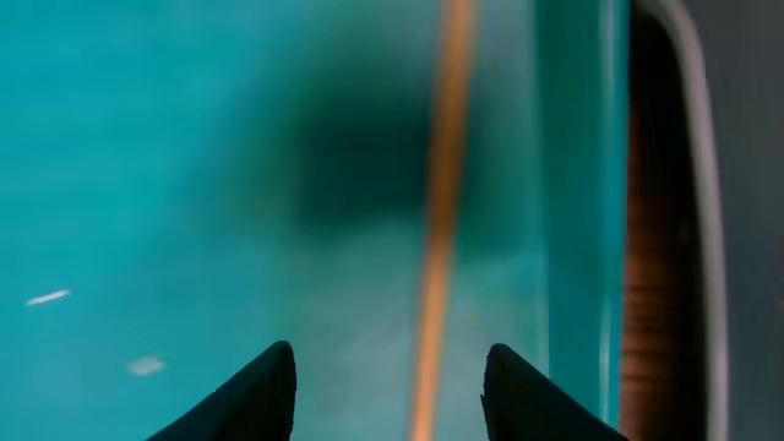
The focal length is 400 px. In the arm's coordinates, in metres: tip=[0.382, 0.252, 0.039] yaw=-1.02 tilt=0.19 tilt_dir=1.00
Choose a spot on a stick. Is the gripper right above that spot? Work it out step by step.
Stick: pixel (439, 221)
Spot straight below the gripper: (398, 294)
Offset right in the image ≈ 0.012 m
Offset up in the image ≈ 0.025 m
Image right, in the arm's axes = (cos(yaw), sin(yaw)) = (cos(-1.02), sin(-1.02)) = (0.523, -0.852)
Image up, in the arm's axes = (-sin(yaw), cos(yaw)) = (0.852, 0.523)
Move = offset right × image right + offset up × image up = 0.012 × (0.523, -0.852) + 0.025 × (0.852, 0.523) = (0.028, 0.003) m
Goal = tip + move = (0.382, 0.252) + (0.028, 0.003) = (0.410, 0.255) m
Distance to move = √(0.028² + 0.003²) = 0.028 m
Lined up (within 0.02 m)? 0.028 ≥ 0.02, so no
